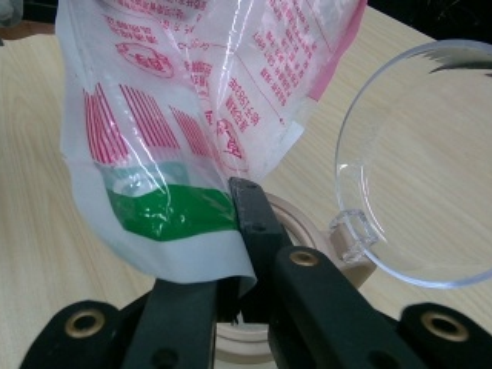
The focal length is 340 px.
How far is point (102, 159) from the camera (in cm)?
7.6
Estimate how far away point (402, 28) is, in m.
0.479
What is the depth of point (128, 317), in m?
0.061
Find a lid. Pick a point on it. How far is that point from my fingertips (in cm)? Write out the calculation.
Where the fingertips would meet: at (224, 203), depth ≈ 11.2 cm
Lid: at (462, 89), depth ≈ 12.1 cm
Forward = object depth − fingertip depth = 12.1 − 11.2 = 0.9 cm
Right of the fingertips ≈ 8.8 cm
Down from the fingertips ≈ -4.1 cm
Total distance = √(forward² + right² + down²) = √(0.9² + 8.8² + (-4.1)²) = 9.7 cm
